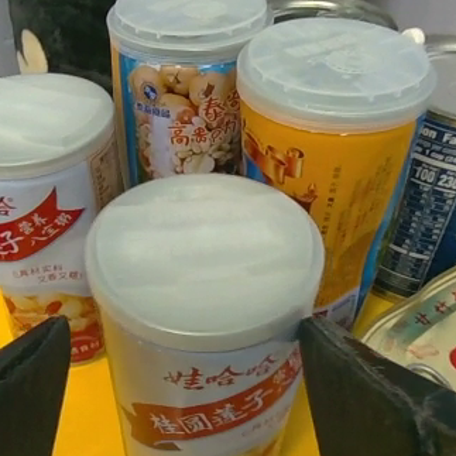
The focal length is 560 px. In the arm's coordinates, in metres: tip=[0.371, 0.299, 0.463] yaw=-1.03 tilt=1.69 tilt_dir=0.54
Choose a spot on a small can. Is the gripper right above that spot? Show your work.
Small can: at (204, 261)
Going straight down, the gripper lands at: (186, 326)
Error right in the image: about 0.005 m
Error up in the image: about 0.009 m
Image right, in the arm's axes = (cos(yaw), sin(yaw)) = (cos(-1.03), sin(-1.03)) = (0.515, -0.857)
Image up, in the arm's axes = (-sin(yaw), cos(yaw)) = (0.857, 0.515)
Move = error right * image right + error up * image up = 0.005 * (0.515, -0.857) + 0.009 * (0.857, 0.515) = (0.010, 0.000) m
New position = tip + move = (0.371, 0.299) + (0.010, 0.000) = (0.381, 0.299) m
Distance to move = sqrt(0.010^2 + 0.000^2) = 0.010 m
Lined up (within 0.02 m)? 0.010 < 0.02, so yes
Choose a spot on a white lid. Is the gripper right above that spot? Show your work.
White lid: at (21, 124)
Going straight down, the gripper lands at: (186, 326)
Error right in the image: about -0.059 m
Error up in the image: about 0.080 m
Image right, in the arm's axes = (cos(yaw), sin(yaw)) = (cos(-1.03), sin(-1.03)) = (0.515, -0.857)
Image up, in the arm's axes = (-sin(yaw), cos(yaw)) = (0.857, 0.515)
Move = error right * image right + error up * image up = -0.059 * (0.515, -0.857) + 0.080 * (0.857, 0.515) = (0.038, 0.092) m
New position = tip + move = (0.371, 0.299) + (0.038, 0.092) = (0.409, 0.391) m
Distance to move = sqrt(0.038^2 + 0.092^2) = 0.100 m
Lined up (within 0.02 m)? 0.100 >= 0.02, so no
